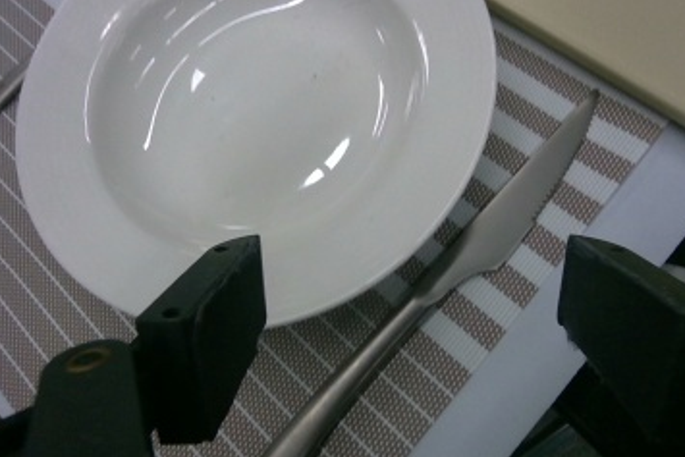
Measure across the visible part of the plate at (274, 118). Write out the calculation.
Real size ≈ 19.8 cm
Opposite edges: (18, 161), (475, 161)
Size in the image = 475 - 18 = 457 px
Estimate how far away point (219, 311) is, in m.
0.076
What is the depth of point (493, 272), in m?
0.183
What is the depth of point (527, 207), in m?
0.187
